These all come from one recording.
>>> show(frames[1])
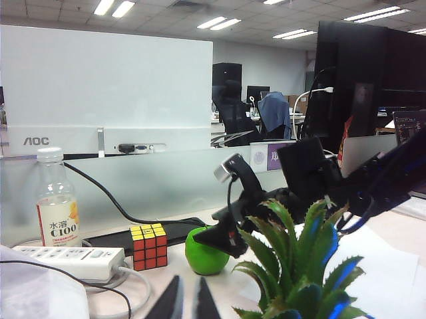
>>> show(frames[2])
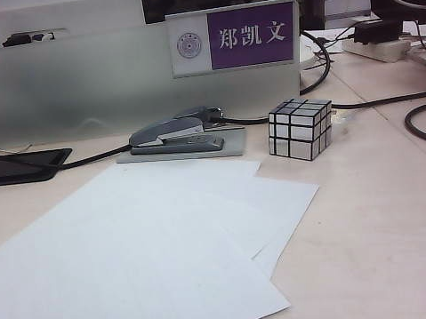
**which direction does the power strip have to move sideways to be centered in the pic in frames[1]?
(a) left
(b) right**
b

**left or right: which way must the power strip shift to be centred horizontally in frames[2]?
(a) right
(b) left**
b

